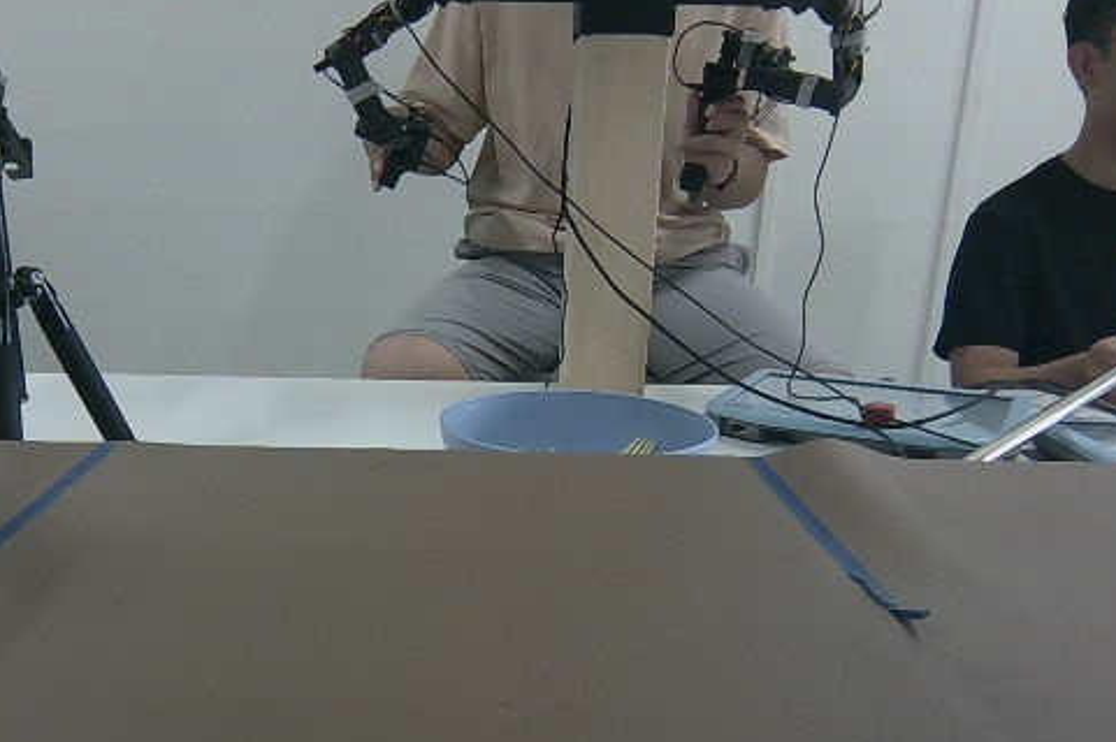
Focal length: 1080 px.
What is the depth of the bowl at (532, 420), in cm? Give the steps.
True span ≈ 19.5 cm
Edge pixels: (441, 422), (708, 422)
Apparent span = 708 − 441 = 267 px
Depth = focal length × true span ÷ apparent span = 1080 × 19.5 ÷ 267 = 78.9 cm
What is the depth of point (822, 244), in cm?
246.1
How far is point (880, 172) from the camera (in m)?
2.411
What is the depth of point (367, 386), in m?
1.297
